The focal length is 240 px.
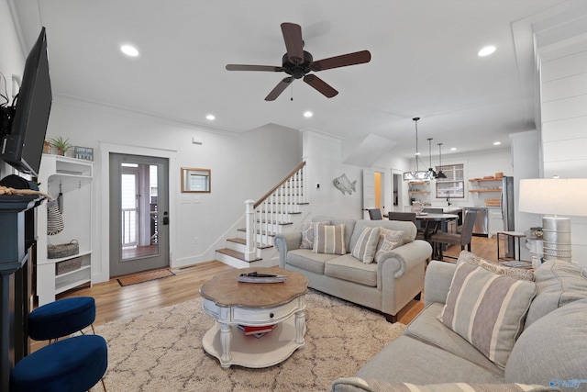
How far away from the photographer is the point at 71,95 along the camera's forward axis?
135 inches

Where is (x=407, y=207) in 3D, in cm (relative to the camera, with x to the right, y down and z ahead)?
(417, 40, 891)

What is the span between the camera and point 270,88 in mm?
3377

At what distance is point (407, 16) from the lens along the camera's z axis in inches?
80.0

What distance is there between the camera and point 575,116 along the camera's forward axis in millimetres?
2125

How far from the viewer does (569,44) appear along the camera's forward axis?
2119mm

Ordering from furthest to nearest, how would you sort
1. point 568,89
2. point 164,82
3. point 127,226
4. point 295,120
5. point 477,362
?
1. point 295,120
2. point 127,226
3. point 164,82
4. point 568,89
5. point 477,362

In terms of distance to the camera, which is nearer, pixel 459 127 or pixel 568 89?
pixel 568 89

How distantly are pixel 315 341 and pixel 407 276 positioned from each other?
1209 mm

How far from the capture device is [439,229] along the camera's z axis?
583cm

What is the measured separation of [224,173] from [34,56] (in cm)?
384

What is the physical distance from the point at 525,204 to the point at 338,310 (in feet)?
6.37

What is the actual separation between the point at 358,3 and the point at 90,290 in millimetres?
4549

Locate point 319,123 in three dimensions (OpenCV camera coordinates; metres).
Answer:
(0.53, -1.47, 4.95)

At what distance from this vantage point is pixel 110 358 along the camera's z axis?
1.91 metres

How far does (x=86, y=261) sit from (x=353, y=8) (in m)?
4.55

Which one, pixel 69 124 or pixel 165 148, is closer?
pixel 69 124

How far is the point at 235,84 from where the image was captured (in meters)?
3.19

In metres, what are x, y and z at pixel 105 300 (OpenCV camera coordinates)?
(-2.32, 1.29, 3.01)

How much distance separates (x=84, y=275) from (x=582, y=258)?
568cm

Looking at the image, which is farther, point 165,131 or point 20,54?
point 165,131

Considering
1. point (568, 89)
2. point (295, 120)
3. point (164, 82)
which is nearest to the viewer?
point (568, 89)

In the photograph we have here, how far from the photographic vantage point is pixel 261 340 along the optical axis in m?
2.06
